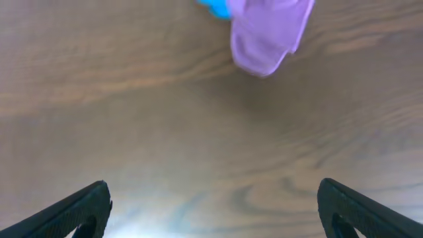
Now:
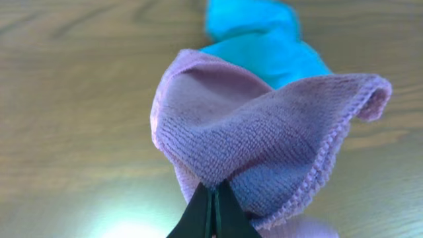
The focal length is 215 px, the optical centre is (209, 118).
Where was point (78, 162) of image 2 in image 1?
[86, 83]
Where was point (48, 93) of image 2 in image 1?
[57, 29]
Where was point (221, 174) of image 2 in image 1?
moved
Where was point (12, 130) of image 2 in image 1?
[24, 61]
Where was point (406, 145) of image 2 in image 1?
[381, 45]
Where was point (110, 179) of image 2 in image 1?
[116, 95]
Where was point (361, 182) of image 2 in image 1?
[347, 79]
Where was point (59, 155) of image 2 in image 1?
[67, 78]
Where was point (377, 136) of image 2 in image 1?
[355, 40]
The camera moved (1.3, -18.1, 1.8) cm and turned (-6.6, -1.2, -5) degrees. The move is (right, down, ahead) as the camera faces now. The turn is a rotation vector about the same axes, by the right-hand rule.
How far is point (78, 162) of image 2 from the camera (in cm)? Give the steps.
Same point in image 1: (86, 83)
Lens distortion: small
Without the rotation = (86, 83) rotated by (6.6, 1.2, 5) degrees = (93, 47)
Disparity in y = 47 - 162 = -115 px
Pixels from centre = 47 - 118 = -71 px
Depth = (focal length * move down - pixels from centre * move ahead) / disparity = (215 * (-18.1) - (-71) * 1.8) / (-115) = (-3891.5 - (-127.8)) / (-115) = -3763.7 / (-115) = 32.7 cm
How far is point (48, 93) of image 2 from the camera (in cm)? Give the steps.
Same point in image 1: (57, 29)
Lens distortion: small
Without the rotation = (57, 29) rotated by (6.6, 1.2, 5) degrees = (65, -14)
Disparity in y = -14 - 93 = -107 px
Pixels from centre = -14 - 118 = -132 px
Depth = (focal length * move down - pixels from centre * move ahead) / disparity = (215 * (-18.1) - (-132) * 1.8) / (-107) = (-3891.5 - (-237.6)) / (-107) = -3653.9 / (-107) = 34.1 cm
